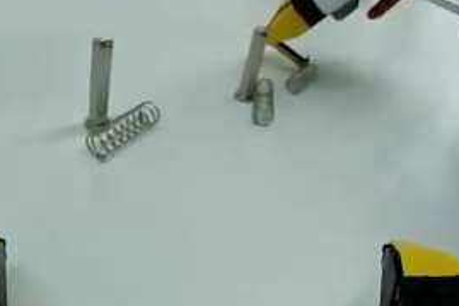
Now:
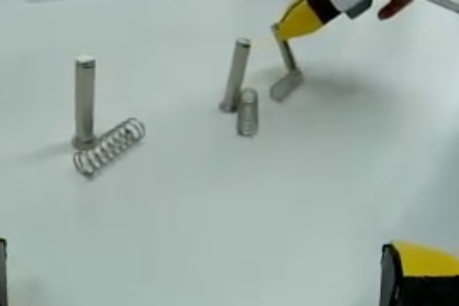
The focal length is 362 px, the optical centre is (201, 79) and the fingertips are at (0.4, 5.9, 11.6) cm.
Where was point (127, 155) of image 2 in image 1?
[141, 139]
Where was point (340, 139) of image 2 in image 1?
[353, 132]
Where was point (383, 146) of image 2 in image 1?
[392, 143]
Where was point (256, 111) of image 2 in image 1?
[272, 102]
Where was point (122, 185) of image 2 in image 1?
[134, 169]
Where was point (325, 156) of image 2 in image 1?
[338, 149]
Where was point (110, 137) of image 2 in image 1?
[124, 120]
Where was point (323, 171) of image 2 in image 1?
[337, 164]
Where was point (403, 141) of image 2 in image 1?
[412, 139]
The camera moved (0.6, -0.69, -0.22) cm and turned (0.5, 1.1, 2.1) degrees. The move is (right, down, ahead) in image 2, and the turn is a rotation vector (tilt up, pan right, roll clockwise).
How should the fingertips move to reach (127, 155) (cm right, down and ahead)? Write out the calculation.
Match in image 1: (141, 139)
Lens distortion: too large to triangulate
Depth ≈ 21.7 cm
Right of the camera ≈ -4.6 cm
Down from the camera ≈ 4.7 cm
Offset = (right, down, depth) - fingertips = (-4.6, 4.7, 21.7) - (0.4, 5.9, 11.6) = (-5.0, -1.2, 10.1) cm
Between the fingers? no
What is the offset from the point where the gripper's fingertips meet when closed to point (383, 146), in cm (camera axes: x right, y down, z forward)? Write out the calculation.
Match in image 1: (392, 143)
Lens distortion: too large to triangulate
Depth ≈ 27.1 cm
Right of the camera ≈ 15.1 cm
Down from the camera ≈ 5.5 cm
Offset = (right, down, depth) - fingertips = (15.1, 5.5, 27.1) - (0.4, 5.9, 11.6) = (14.7, -0.4, 15.5) cm
Between the fingers? no
